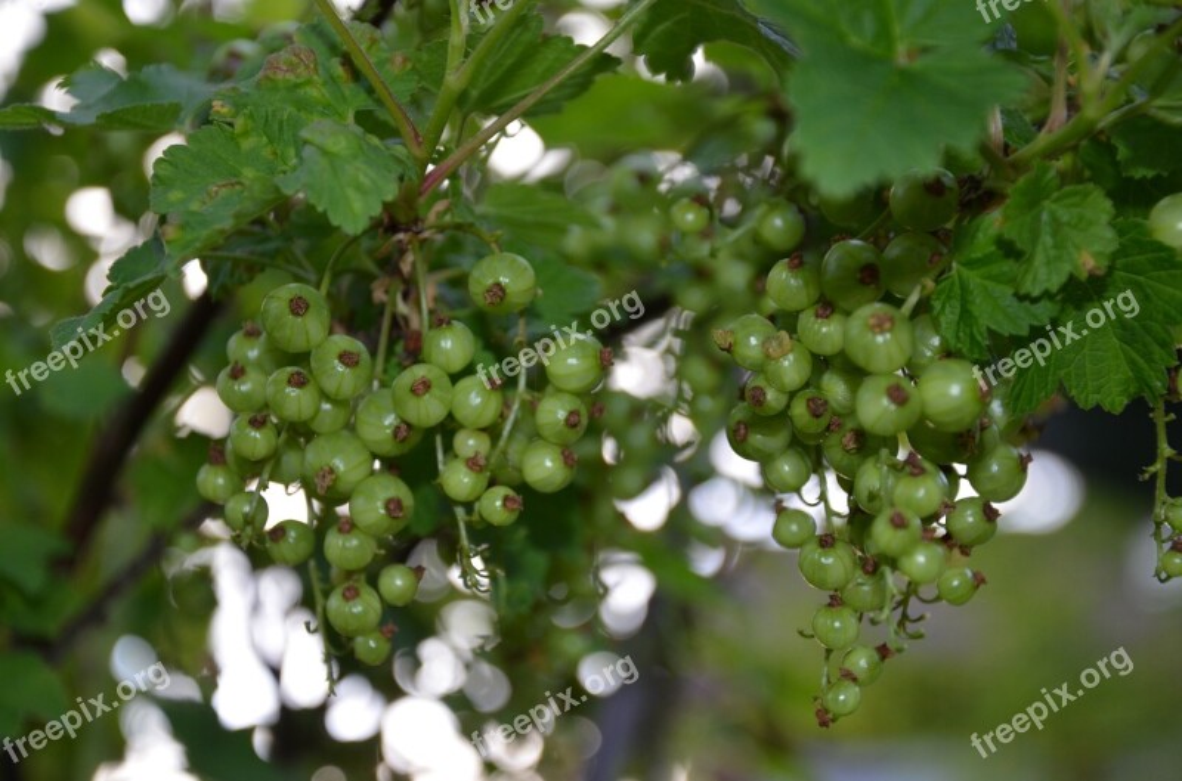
depth reading for the currant bunch at <868, 422> (inches): 9.7
the berry stem at <516, 397> z-depth (inches): 11.1
lens-to-dark branch at <132, 428> distance (inches): 15.5
depth of the green currant berry at <879, 338> (inches): 9.6
